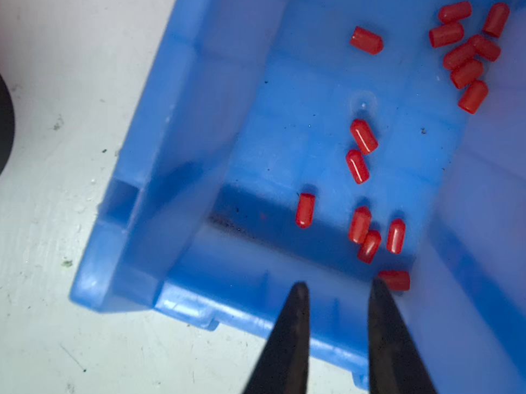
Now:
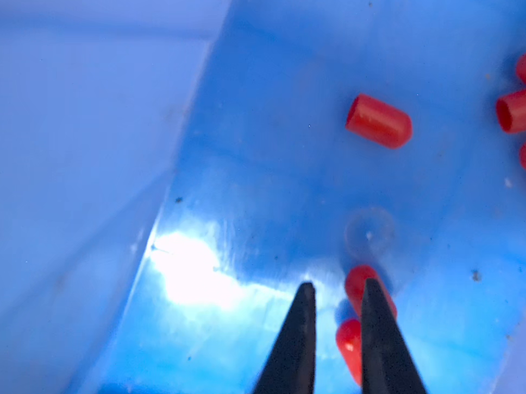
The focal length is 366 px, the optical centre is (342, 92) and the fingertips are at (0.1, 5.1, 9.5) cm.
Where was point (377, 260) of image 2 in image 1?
[367, 118]
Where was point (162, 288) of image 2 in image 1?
[256, 129]
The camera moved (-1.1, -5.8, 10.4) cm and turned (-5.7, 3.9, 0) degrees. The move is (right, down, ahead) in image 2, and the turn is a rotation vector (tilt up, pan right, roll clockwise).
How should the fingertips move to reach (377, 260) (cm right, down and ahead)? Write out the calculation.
In image 1: (367, 118)
Lens distortion: small
Without the rotation = (367, 118) rotated by (5.7, -3.9, 0) degrees = (342, 82)
Parallax in y = 82 - 260 = -178 px
Pixels from centre = 82 - 92 = -10 px
Depth = (focal length * move down - pixels from centre * move ahead) / parallax = (366 * (-5.8) - (-10) * 10.4) / (-178) = (-2122.8 - (-104)) / (-178) = -2018.8 / (-178) = 11.3 cm
Right of the camera: about 1.1 cm
Down from the camera: about 4.8 cm
Offset = (right, down, depth) - fingertips = (1.1, 4.8, 11.3) - (0.1, 5.1, 9.5) = (1.0, -0.3, 1.8) cm
Between the fingers? no
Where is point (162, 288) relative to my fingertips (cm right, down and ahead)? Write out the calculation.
In image 1: (256, 129)
Lens distortion: small
Without the rotation = (256, 129) rotated by (5.7, -3.9, 0) degrees = (230, 93)
Parallax in y = 93 - 288 = -195 px
Pixels from centre = 93 - 92 = 1 px
Depth = (focal length * move down - pixels from centre * move ahead) / parallax = (366 * (-5.8) - 1 * 10.4) / (-195) = (-2122.8 - 10.4) / (-195) = -2133.2 / (-195) = 10.9 cm
Right of the camera: about -5.4 cm
Down from the camera: about 5.5 cm
Offset = (right, down, depth) - fingertips = (-5.4, 5.5, 10.9) - (0.1, 5.1, 9.5) = (-5.5, 0.4, 1.4) cm
Between the fingers? no
